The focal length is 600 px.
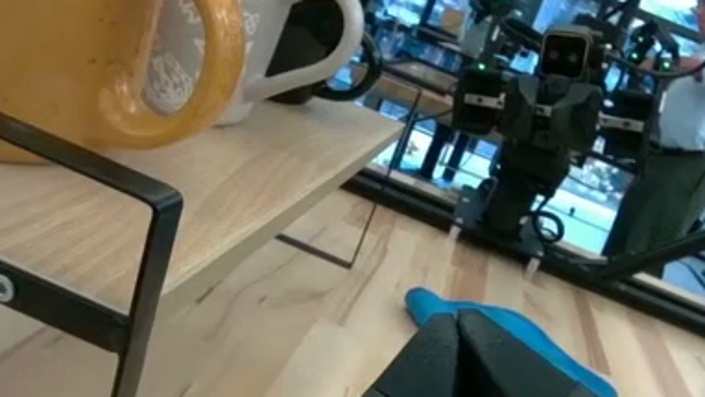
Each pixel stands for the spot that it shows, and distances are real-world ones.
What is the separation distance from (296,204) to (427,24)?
3330 mm

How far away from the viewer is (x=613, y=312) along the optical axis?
69.4cm

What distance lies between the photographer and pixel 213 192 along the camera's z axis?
236 mm

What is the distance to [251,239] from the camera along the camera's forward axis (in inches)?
8.59

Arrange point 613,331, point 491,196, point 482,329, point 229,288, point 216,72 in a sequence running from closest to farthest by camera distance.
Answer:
1. point 482,329
2. point 216,72
3. point 229,288
4. point 613,331
5. point 491,196

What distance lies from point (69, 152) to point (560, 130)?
19.29 inches

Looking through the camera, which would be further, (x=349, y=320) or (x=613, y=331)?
(x=613, y=331)

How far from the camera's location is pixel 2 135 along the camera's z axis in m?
0.142

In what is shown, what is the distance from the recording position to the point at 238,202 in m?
0.238

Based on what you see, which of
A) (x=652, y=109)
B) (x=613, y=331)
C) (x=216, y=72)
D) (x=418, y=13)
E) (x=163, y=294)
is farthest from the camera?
(x=418, y=13)

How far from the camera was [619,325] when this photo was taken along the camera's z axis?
2.175 feet

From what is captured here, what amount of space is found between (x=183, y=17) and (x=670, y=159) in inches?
96.03

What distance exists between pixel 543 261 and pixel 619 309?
0.360 ft

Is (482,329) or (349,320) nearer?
(482,329)

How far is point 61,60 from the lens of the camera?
195 mm

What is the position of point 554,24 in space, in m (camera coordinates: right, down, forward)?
(0.204, -0.174, 0.598)

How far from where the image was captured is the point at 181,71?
240 millimetres

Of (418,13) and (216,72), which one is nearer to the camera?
(216,72)

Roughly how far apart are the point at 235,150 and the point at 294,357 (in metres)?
0.177

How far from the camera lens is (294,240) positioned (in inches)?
23.11

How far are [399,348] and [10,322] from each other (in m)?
0.264

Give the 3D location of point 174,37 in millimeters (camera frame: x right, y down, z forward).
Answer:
(-69, -62, 241)

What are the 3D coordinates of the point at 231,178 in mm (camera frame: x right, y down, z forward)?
(-51, -8, 259)
